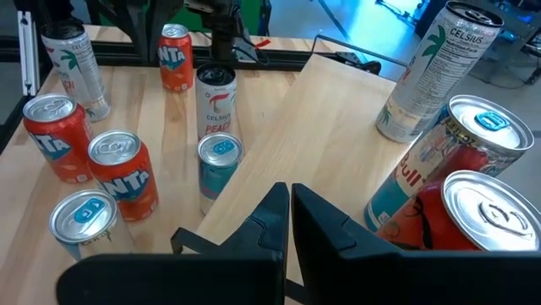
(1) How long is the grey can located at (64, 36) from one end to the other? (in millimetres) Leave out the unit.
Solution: 159
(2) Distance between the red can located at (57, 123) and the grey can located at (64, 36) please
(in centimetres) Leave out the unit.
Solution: 14.8
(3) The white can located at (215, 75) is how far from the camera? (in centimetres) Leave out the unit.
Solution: 37.8
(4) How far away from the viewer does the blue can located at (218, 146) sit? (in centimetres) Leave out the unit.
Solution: 31.9
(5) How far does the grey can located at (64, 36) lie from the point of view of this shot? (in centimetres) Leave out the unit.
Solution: 38.6
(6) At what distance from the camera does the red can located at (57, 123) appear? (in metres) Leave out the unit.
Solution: 0.324
